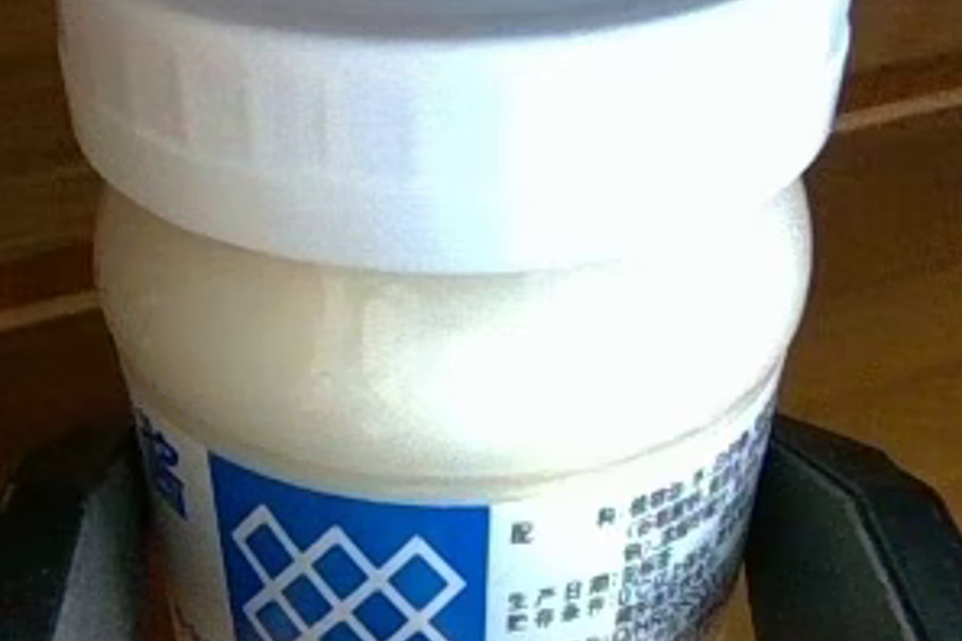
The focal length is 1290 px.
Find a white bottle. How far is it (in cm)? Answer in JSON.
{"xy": [451, 79], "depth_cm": 6.5}
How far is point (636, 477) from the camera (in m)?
0.08
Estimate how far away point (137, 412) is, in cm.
9.3
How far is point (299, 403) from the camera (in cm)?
7.8
